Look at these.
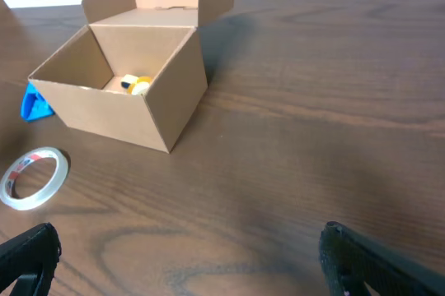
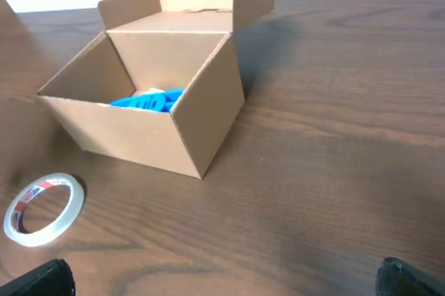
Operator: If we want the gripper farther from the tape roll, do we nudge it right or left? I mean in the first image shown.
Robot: right
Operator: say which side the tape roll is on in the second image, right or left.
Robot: left
